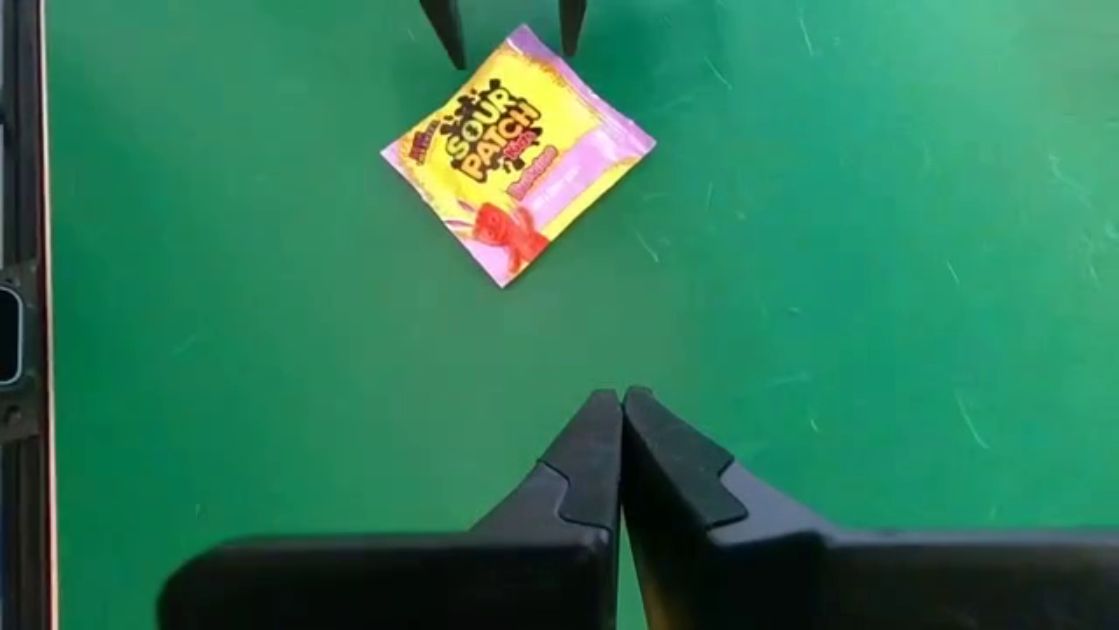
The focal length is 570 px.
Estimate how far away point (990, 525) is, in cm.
18.0
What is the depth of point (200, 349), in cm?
23.5
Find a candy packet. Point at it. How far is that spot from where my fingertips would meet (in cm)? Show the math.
Where the fingertips would meet: pixel (624, 413), depth ≈ 10.9 cm
Candy packet: pixel (518, 154), depth ≈ 22.7 cm
Ahead = object depth − fingertip depth = 22.7 − 10.9 = 11.8 cm
Right of the fingertips ≈ -3.1 cm
Down from the fingertips ≈ -8.3 cm
Total distance = √(ahead² + right² + down²) = √(11.8² + (-3.1)² + (-8.3)²) = 14.8 cm
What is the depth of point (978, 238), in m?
0.200
